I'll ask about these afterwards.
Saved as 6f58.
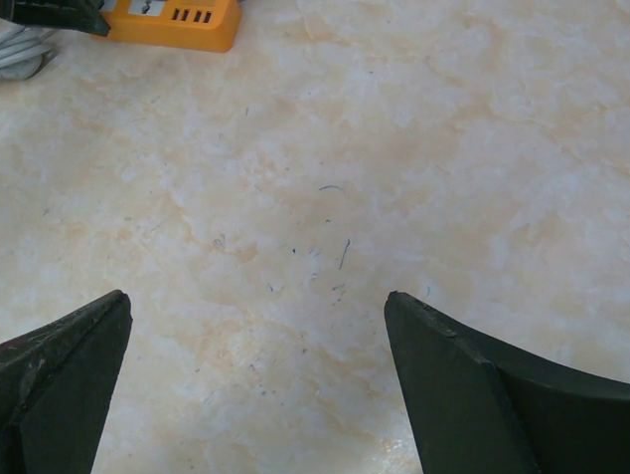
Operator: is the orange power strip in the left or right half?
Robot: left
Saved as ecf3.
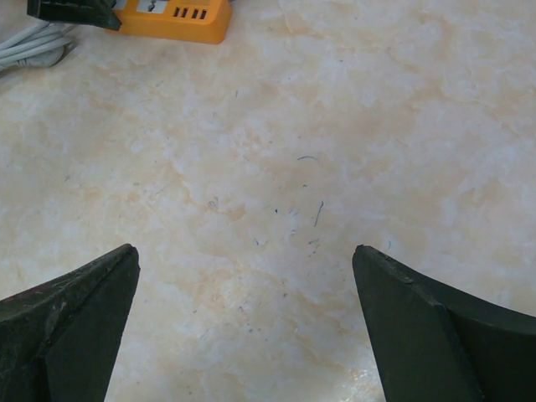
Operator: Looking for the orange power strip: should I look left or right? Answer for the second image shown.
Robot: left
